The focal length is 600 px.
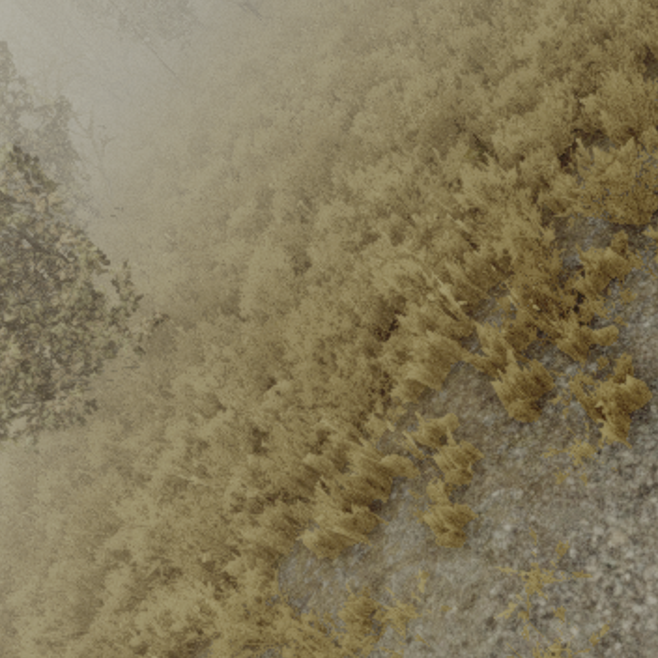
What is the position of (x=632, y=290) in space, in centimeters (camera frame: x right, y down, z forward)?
(211, -26, 401)

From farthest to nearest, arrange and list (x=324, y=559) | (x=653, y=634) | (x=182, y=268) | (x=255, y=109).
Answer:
(x=255, y=109)
(x=182, y=268)
(x=324, y=559)
(x=653, y=634)

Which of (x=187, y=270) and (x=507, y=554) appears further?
(x=187, y=270)

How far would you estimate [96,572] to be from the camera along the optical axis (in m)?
6.64

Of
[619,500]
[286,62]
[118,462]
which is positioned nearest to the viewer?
[619,500]

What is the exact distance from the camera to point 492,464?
391cm

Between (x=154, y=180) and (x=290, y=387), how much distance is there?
34.9ft

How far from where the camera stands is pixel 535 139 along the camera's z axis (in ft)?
19.9

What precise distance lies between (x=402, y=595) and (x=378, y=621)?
0.24 m

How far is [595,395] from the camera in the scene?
368 cm

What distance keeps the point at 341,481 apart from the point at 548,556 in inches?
65.2

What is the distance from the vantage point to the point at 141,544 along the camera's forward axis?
5871 millimetres

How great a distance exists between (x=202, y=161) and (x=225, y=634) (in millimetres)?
12633

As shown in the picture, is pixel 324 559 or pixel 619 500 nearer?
pixel 619 500

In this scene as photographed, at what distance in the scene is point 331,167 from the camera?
29.0ft

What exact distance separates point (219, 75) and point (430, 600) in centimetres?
1668

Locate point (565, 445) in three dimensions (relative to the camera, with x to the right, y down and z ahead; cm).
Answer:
(151, 75, 360)

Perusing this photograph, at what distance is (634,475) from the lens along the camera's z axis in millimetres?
3149

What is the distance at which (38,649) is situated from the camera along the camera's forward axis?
628 centimetres

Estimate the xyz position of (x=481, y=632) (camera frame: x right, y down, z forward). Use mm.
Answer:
(889, 1780, 3193)

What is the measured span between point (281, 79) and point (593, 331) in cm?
1102

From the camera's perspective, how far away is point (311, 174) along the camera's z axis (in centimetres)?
880

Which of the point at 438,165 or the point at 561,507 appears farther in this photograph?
the point at 438,165
